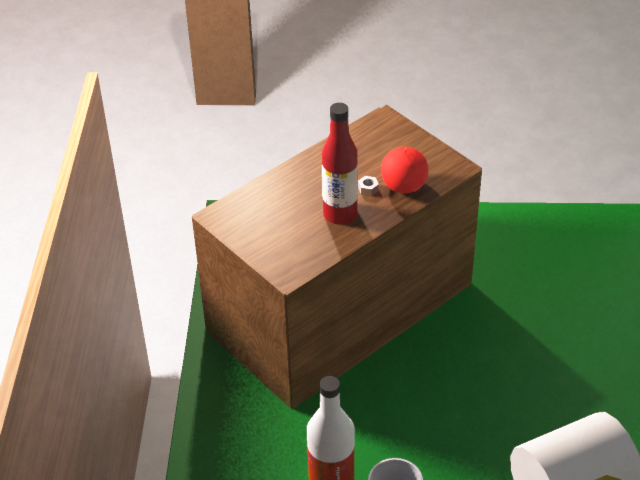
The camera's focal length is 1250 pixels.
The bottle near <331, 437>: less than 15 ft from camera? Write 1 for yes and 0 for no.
1

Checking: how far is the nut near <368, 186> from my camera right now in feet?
7.2

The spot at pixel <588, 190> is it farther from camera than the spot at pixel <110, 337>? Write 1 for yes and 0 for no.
1

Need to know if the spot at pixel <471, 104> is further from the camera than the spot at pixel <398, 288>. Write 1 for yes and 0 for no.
1

